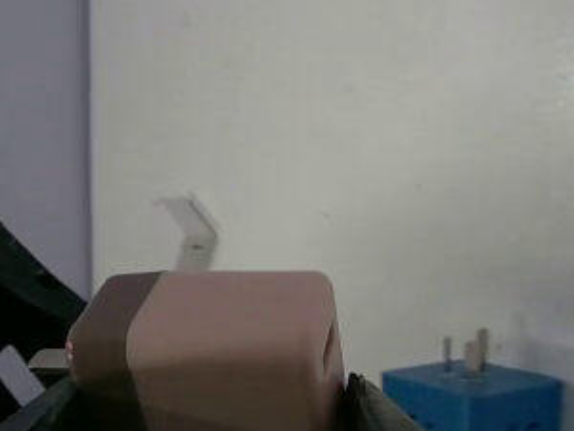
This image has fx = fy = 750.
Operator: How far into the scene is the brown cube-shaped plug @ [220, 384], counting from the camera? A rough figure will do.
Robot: ~12 centimeters.
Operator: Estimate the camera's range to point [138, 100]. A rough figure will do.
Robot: ~71 centimeters.
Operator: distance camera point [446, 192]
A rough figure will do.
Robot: ~39 centimeters.
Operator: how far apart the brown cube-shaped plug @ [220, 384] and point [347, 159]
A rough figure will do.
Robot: ~34 centimeters.
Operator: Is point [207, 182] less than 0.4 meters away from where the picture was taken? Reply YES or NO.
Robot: NO.
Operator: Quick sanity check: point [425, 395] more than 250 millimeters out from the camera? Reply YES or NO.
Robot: YES.
